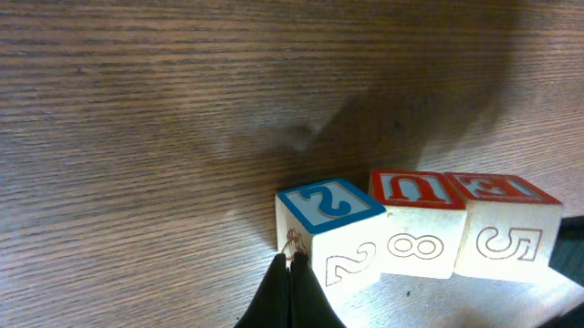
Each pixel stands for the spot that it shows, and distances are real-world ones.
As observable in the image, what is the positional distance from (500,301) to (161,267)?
0.269 metres

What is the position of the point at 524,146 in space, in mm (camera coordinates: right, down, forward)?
(138, -11, 175)

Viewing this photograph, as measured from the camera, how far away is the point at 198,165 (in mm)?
97

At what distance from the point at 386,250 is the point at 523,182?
62 mm

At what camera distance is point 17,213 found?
0.081m

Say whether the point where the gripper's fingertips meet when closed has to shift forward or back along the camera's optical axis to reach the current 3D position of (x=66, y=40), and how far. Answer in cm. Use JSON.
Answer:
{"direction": "back", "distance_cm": 2.3}

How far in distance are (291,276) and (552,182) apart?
0.224 m

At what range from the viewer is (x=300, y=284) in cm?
7.3

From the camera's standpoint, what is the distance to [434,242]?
0.103 meters

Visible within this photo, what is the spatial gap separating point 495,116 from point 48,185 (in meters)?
0.191

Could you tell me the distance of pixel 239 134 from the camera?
100mm

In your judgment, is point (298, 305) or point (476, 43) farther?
point (476, 43)

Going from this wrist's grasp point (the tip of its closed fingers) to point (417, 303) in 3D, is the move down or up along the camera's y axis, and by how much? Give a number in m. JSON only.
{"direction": "down", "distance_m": 0.055}

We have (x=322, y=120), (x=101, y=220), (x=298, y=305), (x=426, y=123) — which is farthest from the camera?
(x=426, y=123)

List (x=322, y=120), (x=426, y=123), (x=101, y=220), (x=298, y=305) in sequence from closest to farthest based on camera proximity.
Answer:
(x=298, y=305), (x=101, y=220), (x=322, y=120), (x=426, y=123)

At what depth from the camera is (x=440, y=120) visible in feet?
0.451

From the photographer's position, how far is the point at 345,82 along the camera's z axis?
11.0 centimetres

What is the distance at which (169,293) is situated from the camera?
0.110m

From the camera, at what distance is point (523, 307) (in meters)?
0.269

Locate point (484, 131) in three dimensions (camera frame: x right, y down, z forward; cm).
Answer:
(10.1, -1.7, 15.4)

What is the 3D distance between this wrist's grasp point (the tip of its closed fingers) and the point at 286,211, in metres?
0.019

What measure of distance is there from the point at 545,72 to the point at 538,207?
105 mm

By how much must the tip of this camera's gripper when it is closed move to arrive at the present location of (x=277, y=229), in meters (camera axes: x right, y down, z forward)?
(-0.005, -0.009, 0.021)

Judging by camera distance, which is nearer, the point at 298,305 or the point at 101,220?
the point at 298,305

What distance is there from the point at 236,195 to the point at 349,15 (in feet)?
0.243

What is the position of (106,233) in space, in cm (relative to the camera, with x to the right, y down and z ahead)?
(-5.9, 2.2, 9.2)
